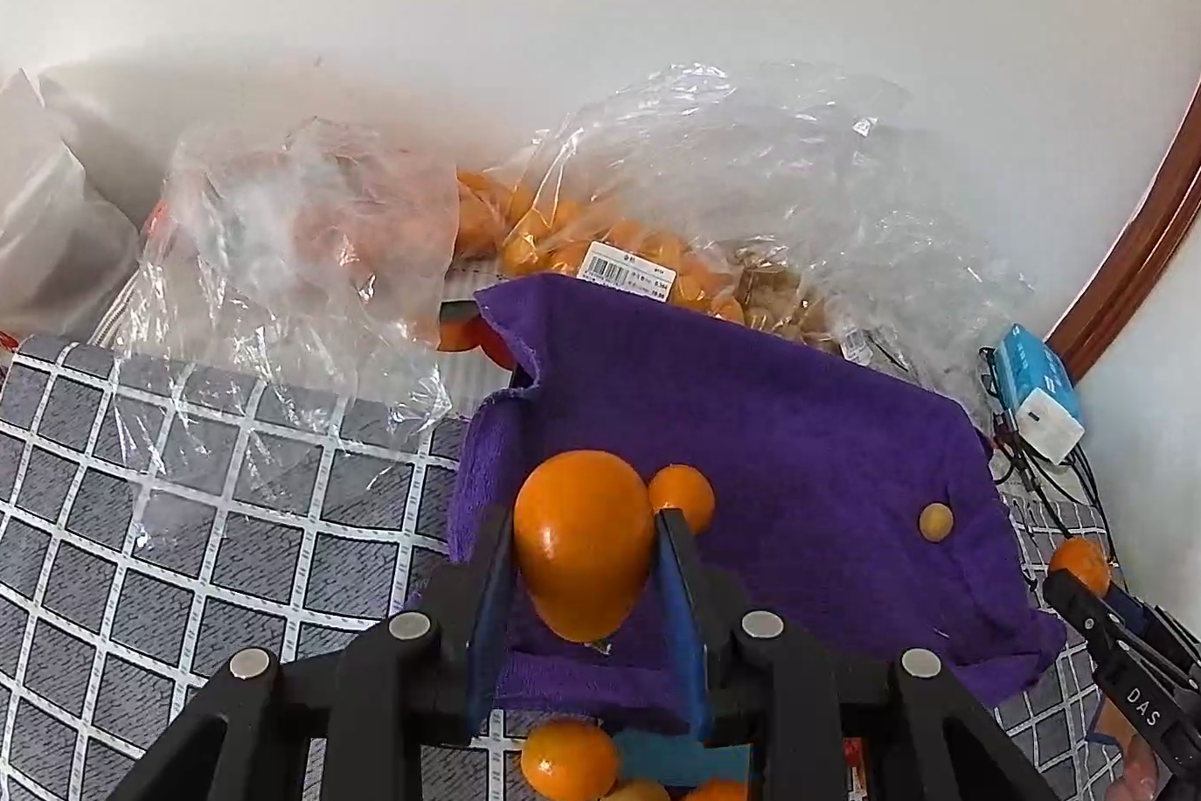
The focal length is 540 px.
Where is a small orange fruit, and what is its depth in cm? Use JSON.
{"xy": [676, 488], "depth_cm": 23.0}
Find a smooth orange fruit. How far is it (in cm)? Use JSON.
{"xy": [570, 760], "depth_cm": 14.7}
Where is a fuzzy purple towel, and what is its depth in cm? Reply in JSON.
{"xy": [822, 456], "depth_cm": 30.3}
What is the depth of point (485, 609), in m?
0.084
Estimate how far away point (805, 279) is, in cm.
35.6
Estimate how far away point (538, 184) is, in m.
0.322
